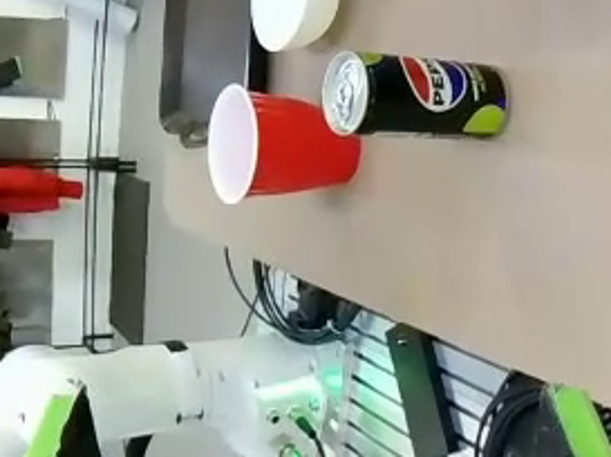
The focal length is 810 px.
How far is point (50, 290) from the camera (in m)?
3.99
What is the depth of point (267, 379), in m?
0.97
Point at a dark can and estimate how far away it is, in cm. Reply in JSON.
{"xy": [372, 92], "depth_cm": 47.6}
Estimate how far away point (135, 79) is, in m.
3.90
